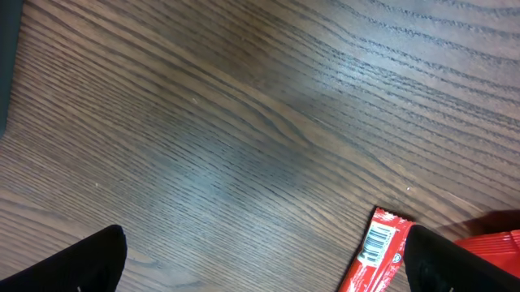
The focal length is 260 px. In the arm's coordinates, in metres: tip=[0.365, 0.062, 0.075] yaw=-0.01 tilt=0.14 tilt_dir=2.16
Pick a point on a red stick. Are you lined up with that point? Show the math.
Red stick: at (378, 251)
Where the gripper would land: (269, 156)
Gap right in the picture ≈ 0.080 m
Gap up in the picture ≈ -0.071 m
Picture right, in the arm's axes = (cos(yaw), sin(yaw)) = (cos(-0.01), sin(-0.01)) = (1.000, -0.010)
Picture up, in the arm's axes = (-sin(yaw), cos(yaw)) = (0.010, 1.000)
Move = gap right × picture right + gap up × picture up = 0.080 × (1.000, -0.010) + (-0.071) × (0.010, 1.000) = (0.079, -0.072) m
Target = tip + move = (0.365, 0.062) + (0.079, -0.072) = (0.444, -0.010) m
Distance to move = √(0.079² + (-0.072)²) = 0.107 m
Lined up (within 0.02 m)? 0.107 ≥ 0.02, so no
